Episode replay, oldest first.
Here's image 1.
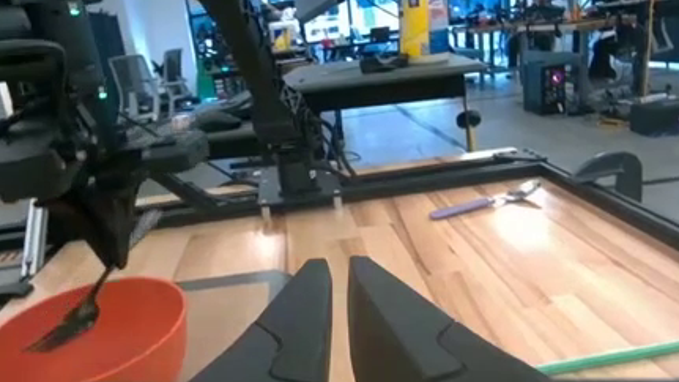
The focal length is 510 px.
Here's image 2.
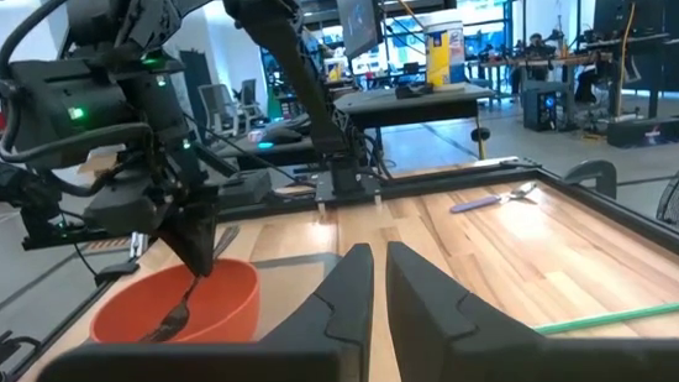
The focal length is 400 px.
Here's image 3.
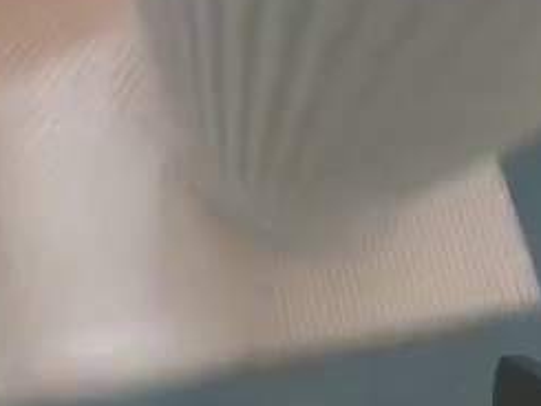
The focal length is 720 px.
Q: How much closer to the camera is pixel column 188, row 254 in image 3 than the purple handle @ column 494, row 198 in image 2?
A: 546 millimetres
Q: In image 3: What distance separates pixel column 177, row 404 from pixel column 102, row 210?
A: 43 millimetres
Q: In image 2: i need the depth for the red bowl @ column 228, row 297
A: 426 millimetres
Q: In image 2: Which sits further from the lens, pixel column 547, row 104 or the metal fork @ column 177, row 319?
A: Pixel column 547, row 104
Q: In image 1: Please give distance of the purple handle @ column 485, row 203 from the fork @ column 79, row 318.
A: 518 millimetres
